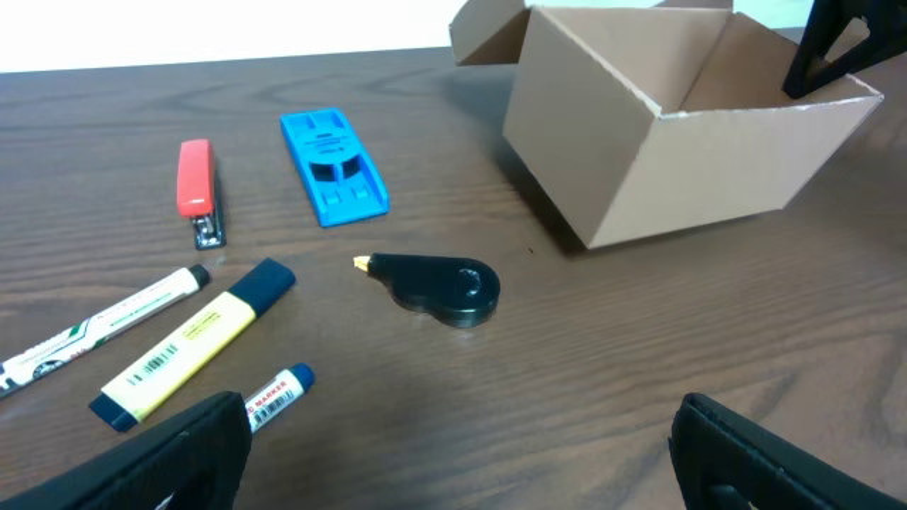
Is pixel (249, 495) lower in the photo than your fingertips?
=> Yes.
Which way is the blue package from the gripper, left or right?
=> That's left.
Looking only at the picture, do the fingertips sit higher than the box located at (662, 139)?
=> No.
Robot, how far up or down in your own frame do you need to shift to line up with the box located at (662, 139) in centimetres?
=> That's 2.3 cm up, gripper frame.
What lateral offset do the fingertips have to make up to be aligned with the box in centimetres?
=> Looks like 10.4 cm to the right.
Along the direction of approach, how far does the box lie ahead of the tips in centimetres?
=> About 16.3 cm, forward only.
